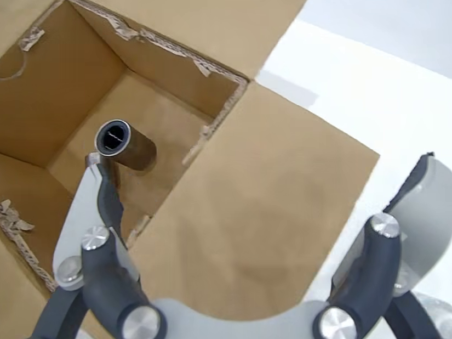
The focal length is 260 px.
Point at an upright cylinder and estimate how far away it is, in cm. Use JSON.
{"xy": [126, 145], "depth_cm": 32.3}
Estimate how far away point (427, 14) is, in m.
1.118
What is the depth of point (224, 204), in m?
0.193
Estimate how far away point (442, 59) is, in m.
1.025
